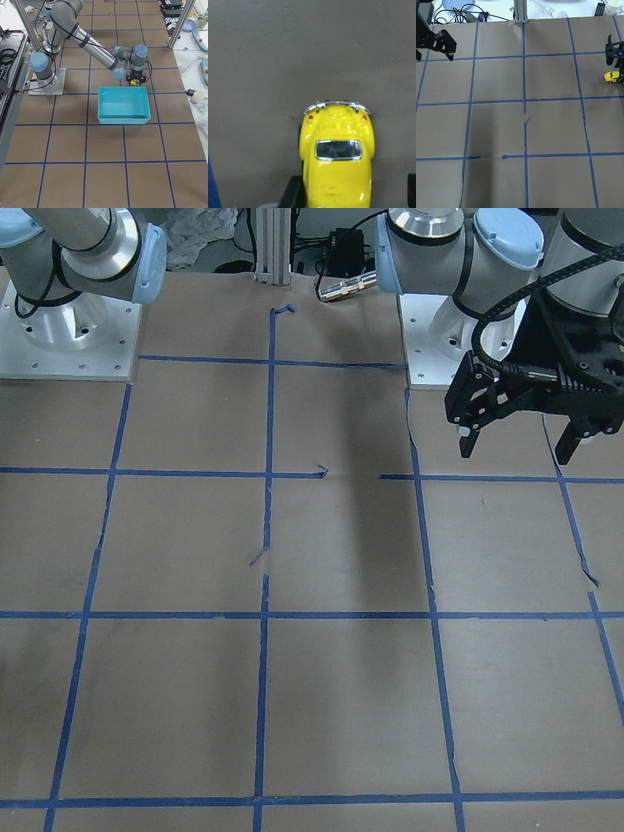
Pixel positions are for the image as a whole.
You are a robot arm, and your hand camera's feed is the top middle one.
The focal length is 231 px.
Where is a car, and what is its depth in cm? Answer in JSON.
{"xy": [337, 171], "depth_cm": 12.4}
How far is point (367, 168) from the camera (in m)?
0.131
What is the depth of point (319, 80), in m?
0.151
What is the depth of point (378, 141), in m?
0.161
